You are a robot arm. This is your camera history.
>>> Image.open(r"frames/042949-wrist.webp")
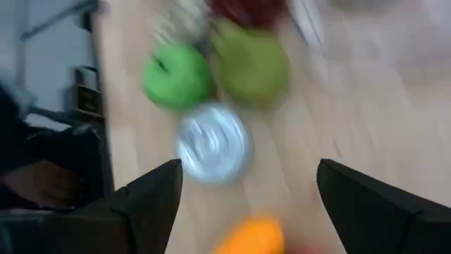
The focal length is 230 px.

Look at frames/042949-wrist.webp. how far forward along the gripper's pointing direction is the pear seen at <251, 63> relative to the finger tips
Roughly 12.9 cm.
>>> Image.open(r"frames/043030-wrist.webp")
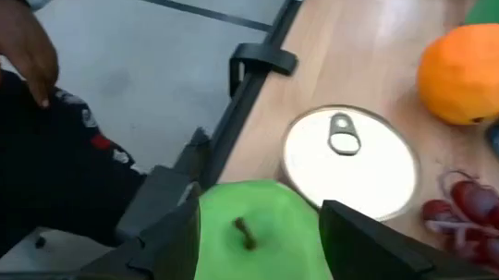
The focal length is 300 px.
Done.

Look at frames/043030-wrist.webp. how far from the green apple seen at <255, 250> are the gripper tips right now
It measures 2.5 cm.
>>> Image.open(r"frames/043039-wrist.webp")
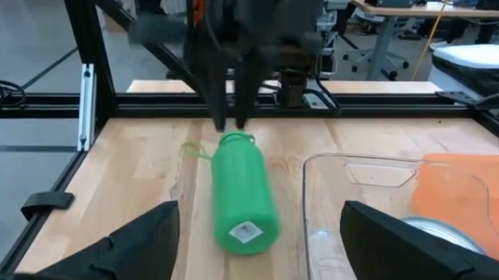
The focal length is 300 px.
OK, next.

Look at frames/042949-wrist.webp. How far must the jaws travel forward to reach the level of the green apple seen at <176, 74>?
Something like 15.4 cm.
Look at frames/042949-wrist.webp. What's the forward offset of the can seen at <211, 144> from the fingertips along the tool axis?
I'd say 13.3 cm.
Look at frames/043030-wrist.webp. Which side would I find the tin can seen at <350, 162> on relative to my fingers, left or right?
That's right.
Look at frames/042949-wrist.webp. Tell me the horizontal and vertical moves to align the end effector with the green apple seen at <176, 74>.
I'd say 6.4 cm left and 2.3 cm up.
